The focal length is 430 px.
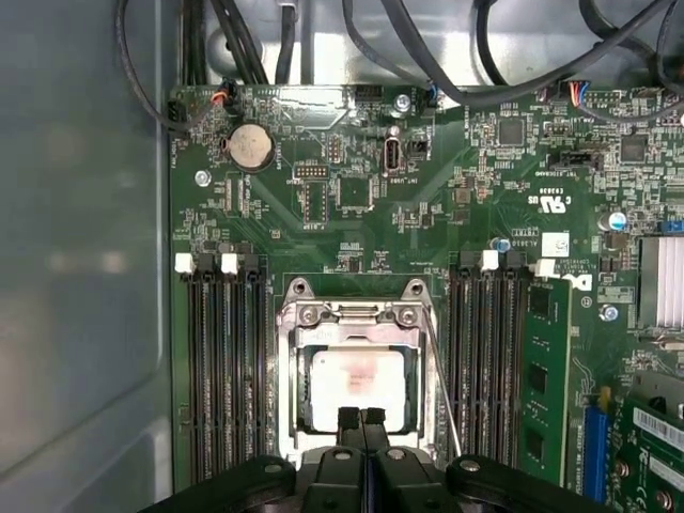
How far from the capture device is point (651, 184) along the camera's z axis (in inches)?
7.87

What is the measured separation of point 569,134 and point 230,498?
204 millimetres

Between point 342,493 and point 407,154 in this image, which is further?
point 407,154

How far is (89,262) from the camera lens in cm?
14.4

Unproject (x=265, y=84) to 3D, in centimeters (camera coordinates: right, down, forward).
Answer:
(-3.5, -8.4, 20.1)

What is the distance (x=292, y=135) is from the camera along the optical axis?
201mm

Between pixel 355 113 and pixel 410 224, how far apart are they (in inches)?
2.32

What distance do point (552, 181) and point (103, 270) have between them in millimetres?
197

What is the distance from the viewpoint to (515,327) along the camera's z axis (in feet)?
0.651

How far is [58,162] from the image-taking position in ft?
0.417

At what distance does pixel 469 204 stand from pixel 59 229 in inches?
6.51

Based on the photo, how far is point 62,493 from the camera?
13.2 cm

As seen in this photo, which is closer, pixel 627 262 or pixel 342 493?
pixel 342 493

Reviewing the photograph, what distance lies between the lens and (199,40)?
214 mm

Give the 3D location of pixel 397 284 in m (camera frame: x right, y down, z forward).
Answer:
(0.028, 0.011, 0.203)

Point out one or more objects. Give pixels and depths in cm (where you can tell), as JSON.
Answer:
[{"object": "cpu cover", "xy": [359, 314], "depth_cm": 19.8}, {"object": "green memory stick", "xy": [547, 373], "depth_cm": 18.0}, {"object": "thin wire locking lever", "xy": [441, 374]}]

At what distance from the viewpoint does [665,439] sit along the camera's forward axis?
0.522ft
